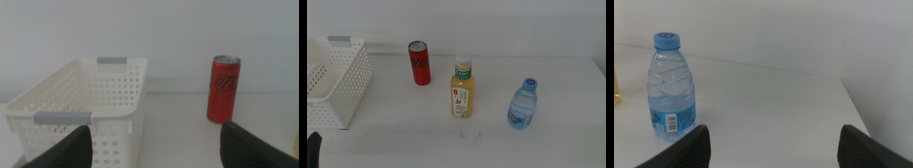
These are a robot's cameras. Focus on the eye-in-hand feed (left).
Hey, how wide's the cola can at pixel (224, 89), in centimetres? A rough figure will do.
The cola can at pixel (224, 89): about 5 cm.
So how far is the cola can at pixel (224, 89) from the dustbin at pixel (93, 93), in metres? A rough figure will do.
My estimate is 0.32 m.
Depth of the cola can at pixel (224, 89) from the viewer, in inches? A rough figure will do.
Maybe 17 in.
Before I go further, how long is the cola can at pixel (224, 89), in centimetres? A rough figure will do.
close to 15 cm
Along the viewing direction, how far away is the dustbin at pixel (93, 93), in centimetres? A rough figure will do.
Close to 55 cm.
